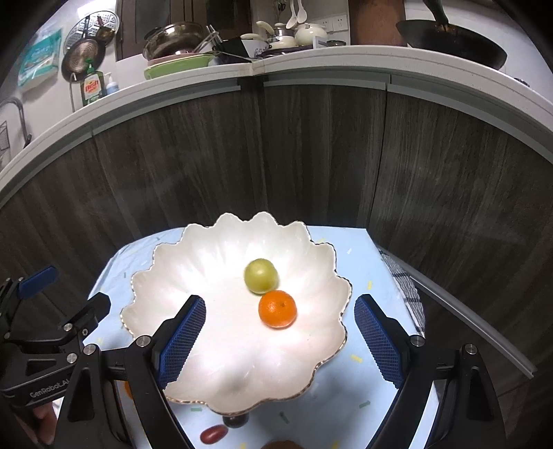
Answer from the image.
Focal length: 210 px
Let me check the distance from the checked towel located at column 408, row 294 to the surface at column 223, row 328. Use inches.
Best guess: 10.9 inches.
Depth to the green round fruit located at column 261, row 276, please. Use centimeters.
Approximately 27.6 centimeters.
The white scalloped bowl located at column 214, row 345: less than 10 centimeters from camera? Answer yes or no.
no
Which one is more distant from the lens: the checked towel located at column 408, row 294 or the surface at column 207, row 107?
Farther: the surface at column 207, row 107
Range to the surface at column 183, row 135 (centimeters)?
It's about 44.7 centimeters away.
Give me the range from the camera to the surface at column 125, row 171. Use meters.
0.393 meters from the camera.
